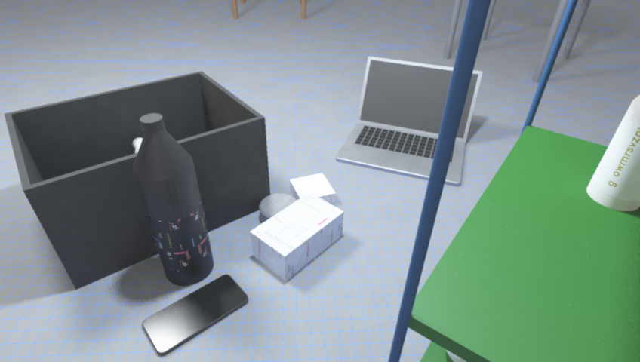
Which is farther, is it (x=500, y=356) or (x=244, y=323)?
(x=244, y=323)

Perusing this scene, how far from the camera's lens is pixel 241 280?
2.354ft

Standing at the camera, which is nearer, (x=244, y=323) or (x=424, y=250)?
(x=424, y=250)

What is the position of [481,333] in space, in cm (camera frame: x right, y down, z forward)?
(13.0, 12.3, 31.7)

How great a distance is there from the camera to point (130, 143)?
923 mm

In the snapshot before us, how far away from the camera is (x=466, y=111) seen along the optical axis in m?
1.10

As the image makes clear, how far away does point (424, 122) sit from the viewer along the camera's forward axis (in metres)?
1.14

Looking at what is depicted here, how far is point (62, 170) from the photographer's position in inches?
33.87

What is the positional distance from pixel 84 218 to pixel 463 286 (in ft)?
1.92

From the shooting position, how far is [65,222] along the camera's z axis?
2.045 feet

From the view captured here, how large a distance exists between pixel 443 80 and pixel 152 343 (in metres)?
0.95

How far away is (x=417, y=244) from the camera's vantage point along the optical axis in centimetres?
27.9

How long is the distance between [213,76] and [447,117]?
1.42m

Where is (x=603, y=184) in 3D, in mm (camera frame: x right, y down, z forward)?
(321, 4, 446)

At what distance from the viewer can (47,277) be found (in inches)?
28.15

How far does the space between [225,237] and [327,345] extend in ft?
1.03

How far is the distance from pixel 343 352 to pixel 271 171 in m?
0.51

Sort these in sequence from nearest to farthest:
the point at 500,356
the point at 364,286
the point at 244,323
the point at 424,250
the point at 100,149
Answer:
the point at 424,250, the point at 500,356, the point at 244,323, the point at 364,286, the point at 100,149

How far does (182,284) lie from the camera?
2.304 ft

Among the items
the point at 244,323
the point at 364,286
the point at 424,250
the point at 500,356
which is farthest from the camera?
the point at 364,286

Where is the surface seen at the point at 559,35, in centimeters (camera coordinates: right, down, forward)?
(32.2, -19.5, 52.9)

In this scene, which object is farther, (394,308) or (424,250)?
(394,308)

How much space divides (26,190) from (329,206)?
19.49 inches
